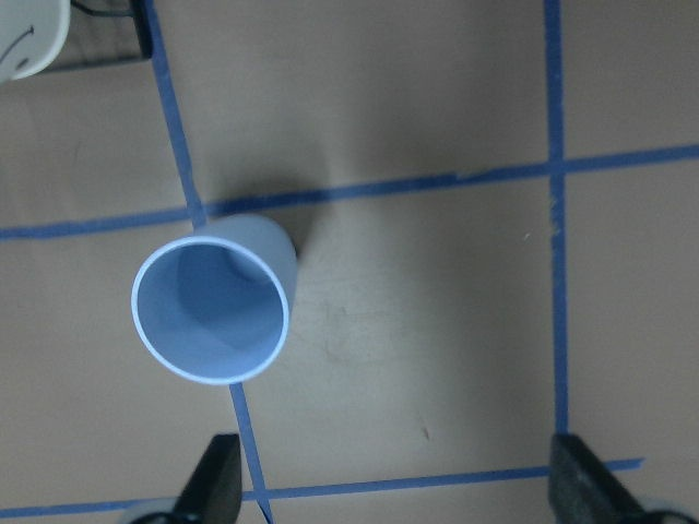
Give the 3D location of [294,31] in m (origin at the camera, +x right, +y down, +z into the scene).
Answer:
(-0.035, -0.142, 0.309)

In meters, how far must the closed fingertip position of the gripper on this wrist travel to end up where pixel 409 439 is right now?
0.250

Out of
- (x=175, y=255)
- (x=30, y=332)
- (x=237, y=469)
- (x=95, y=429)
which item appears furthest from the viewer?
(x=95, y=429)

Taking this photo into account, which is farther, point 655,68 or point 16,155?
point 16,155

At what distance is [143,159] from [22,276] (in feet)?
0.422

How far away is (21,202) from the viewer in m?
0.346

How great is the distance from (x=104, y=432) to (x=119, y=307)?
4.38 inches

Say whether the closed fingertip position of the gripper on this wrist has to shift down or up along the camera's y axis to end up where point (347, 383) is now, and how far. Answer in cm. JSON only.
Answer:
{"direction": "down", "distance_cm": 3.3}

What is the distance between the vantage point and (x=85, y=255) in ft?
1.168

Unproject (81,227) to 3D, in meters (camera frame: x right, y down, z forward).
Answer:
(-0.187, -0.025, 0.350)

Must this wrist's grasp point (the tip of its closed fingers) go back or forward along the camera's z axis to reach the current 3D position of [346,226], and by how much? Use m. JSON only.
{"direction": "forward", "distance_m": 0.185}

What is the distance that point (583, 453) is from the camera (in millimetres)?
130

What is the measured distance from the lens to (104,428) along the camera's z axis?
15.72 inches

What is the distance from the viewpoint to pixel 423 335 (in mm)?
368

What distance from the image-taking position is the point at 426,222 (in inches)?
13.47

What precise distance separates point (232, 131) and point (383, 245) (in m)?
0.125

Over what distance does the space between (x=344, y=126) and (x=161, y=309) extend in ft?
0.520

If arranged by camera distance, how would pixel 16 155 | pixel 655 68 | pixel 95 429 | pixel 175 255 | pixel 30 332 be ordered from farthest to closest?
1. pixel 95 429
2. pixel 30 332
3. pixel 16 155
4. pixel 655 68
5. pixel 175 255

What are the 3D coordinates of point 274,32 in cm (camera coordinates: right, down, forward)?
(-4.8, -14.2, 31.0)

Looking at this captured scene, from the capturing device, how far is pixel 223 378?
265mm

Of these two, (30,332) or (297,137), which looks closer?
(297,137)

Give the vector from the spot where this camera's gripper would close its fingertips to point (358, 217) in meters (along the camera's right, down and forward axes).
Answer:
(-0.008, -0.089, 0.183)

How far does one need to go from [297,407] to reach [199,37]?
10.52 inches

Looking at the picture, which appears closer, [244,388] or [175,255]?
[175,255]

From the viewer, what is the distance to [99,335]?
0.375 metres

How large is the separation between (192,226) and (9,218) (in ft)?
0.420

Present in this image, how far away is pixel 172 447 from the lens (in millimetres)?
403
